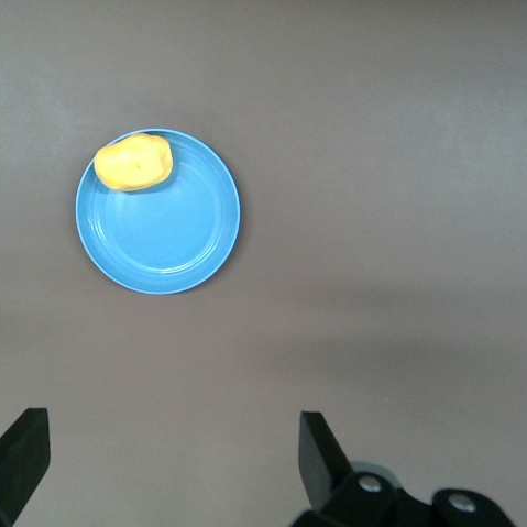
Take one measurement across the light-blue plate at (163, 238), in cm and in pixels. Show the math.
Physical span ≈ 19.9 cm
Edge pixels: (76, 211), (239, 211)
Span in pixels = 239 - 76 = 163 px
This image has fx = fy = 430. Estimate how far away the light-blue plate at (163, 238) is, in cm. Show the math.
Depth = focal length × physical span / span in pixels = 430 × 19.9 / 163 = 52.5 cm
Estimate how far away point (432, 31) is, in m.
0.49
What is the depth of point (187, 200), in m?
0.53
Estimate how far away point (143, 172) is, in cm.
48.1
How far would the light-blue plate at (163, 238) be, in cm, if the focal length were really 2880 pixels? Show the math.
Depth = focal length × physical span / span in pixels = 2880 × 19.9 / 163 = 351.6 cm
